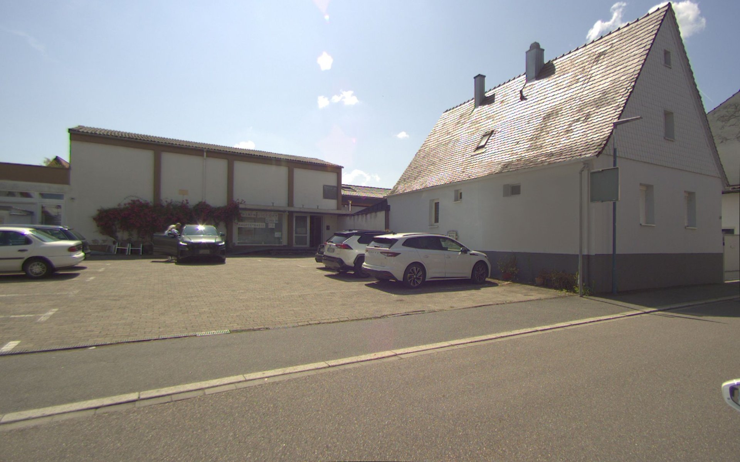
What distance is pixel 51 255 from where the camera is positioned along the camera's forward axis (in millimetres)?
11077

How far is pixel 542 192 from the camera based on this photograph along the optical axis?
12.3 m

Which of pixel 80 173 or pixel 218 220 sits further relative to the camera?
pixel 218 220

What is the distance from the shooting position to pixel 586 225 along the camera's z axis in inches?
440

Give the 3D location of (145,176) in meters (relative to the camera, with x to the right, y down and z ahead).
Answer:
(-12.69, -3.08, 21.21)

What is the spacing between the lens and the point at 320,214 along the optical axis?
27486 mm

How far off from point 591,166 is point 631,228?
8.79 ft

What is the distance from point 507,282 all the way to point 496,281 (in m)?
0.33

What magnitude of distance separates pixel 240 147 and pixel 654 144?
2398cm

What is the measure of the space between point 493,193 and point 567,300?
6.11 m

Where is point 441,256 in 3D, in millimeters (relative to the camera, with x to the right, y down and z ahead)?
(2152, 699, 11868)

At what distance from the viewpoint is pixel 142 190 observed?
832 inches

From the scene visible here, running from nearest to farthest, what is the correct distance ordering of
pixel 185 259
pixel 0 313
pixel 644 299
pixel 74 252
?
pixel 0 313 < pixel 644 299 < pixel 74 252 < pixel 185 259

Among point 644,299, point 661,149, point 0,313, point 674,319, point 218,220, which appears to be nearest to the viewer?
point 0,313

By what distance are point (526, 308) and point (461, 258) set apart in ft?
13.8

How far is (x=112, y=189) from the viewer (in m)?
20.3

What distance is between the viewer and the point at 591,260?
11087 millimetres

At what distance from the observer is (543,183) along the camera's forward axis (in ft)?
40.2

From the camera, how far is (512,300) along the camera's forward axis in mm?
9158

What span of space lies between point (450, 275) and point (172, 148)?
18.0 metres

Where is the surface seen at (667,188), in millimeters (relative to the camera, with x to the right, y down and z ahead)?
(10273, -1506, 13232)

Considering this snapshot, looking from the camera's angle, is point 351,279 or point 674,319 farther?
point 351,279

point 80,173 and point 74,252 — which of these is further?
point 80,173
